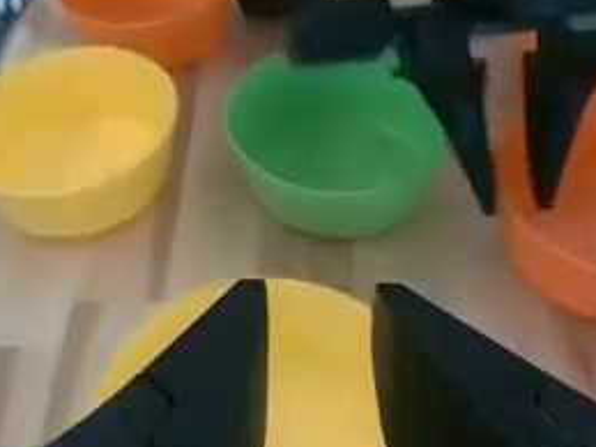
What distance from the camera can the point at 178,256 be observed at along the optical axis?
372 mm

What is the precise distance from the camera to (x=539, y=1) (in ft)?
0.854

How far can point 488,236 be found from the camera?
0.378 meters

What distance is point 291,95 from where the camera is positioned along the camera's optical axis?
0.419m

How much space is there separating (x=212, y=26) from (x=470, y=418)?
0.427 m

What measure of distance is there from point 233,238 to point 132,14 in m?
0.221

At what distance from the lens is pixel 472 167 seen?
0.331 meters

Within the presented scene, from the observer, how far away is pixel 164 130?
1.327 ft

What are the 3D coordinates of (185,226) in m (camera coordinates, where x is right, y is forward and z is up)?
(-0.059, 0.386, -0.002)

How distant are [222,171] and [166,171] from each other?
1.28 inches

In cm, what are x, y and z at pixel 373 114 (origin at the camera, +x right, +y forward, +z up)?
(4.3, 43.0, 6.3)

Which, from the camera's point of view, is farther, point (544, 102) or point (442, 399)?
point (544, 102)

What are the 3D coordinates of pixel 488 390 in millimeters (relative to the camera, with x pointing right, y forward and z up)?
(18, 74, -16)

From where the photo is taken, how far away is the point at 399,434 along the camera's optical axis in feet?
0.306

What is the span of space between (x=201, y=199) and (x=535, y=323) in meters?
0.177

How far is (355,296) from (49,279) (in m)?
0.150

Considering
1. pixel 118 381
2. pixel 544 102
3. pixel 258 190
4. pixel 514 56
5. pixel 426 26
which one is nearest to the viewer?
pixel 118 381

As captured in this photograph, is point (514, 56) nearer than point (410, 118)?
No

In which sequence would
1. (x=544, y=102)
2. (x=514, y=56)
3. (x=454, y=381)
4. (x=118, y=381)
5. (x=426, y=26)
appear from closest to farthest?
(x=454, y=381) → (x=118, y=381) → (x=426, y=26) → (x=544, y=102) → (x=514, y=56)

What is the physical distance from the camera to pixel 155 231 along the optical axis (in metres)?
0.385

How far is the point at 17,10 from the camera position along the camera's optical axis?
0.539 metres

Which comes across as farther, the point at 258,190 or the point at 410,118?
the point at 410,118
